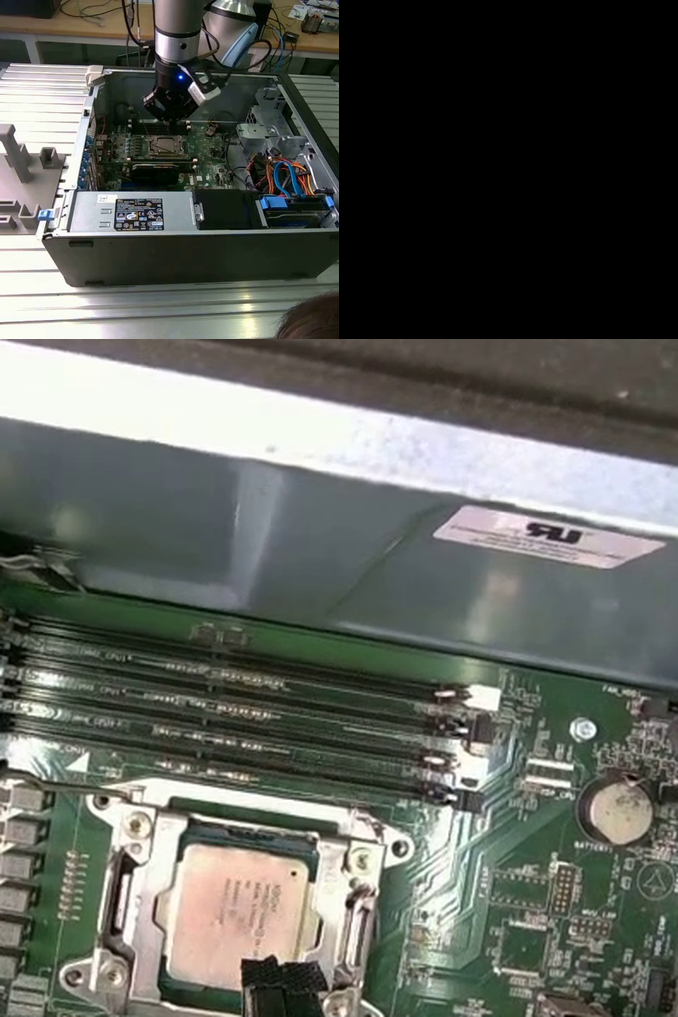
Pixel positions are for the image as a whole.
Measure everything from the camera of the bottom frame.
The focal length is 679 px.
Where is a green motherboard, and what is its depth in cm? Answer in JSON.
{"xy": [498, 891], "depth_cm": 21.8}
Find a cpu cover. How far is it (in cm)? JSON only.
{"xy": [143, 898], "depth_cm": 20.6}
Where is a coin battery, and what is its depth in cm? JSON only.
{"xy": [618, 807], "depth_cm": 21.2}
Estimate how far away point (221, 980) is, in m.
0.21
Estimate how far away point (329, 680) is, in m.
0.21
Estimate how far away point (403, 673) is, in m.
0.21
